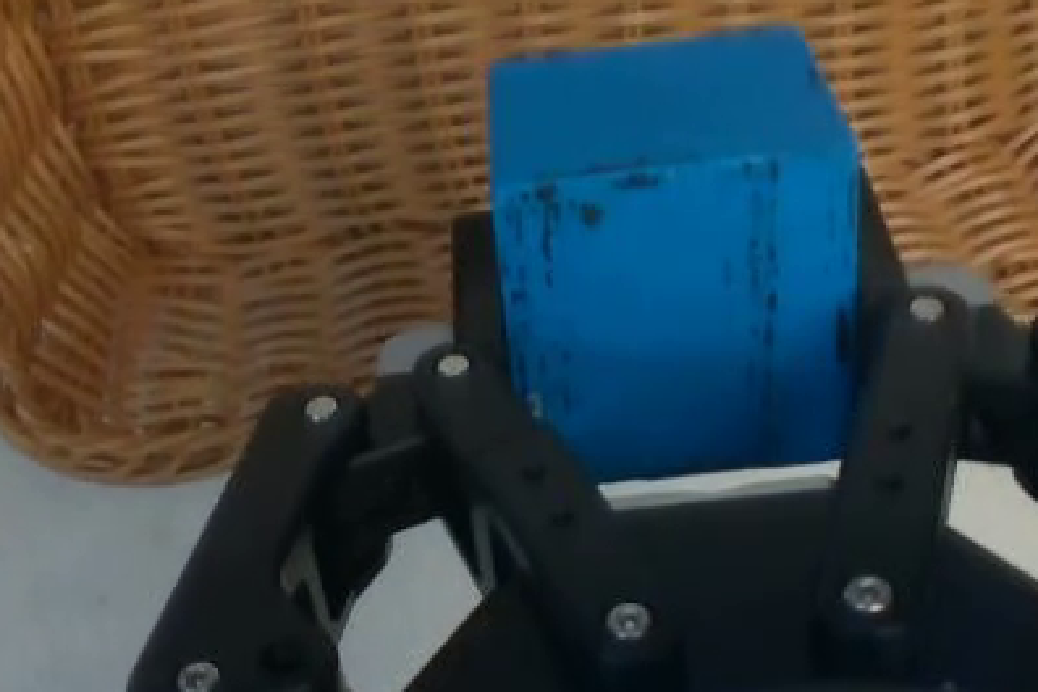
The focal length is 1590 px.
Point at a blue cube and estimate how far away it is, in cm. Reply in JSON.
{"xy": [674, 179], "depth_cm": 18.5}
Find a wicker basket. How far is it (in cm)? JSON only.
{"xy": [163, 69], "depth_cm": 37.4}
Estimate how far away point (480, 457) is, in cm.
16.3
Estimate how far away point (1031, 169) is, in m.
0.394
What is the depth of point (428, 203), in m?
0.394
